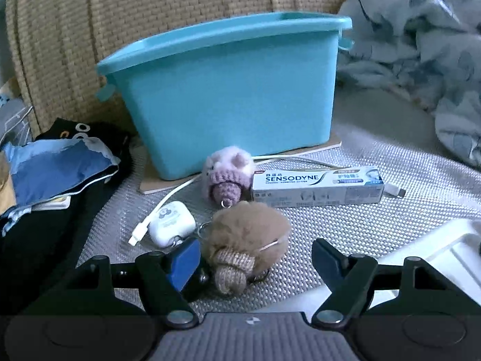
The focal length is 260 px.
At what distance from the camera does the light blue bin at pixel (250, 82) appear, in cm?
Roughly 23.5cm
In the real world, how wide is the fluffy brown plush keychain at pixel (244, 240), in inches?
Roughly 2.4in
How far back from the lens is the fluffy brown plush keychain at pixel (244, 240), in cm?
Roughly 16.7cm
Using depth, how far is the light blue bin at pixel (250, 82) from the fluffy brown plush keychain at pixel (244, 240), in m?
Roughly 0.150m
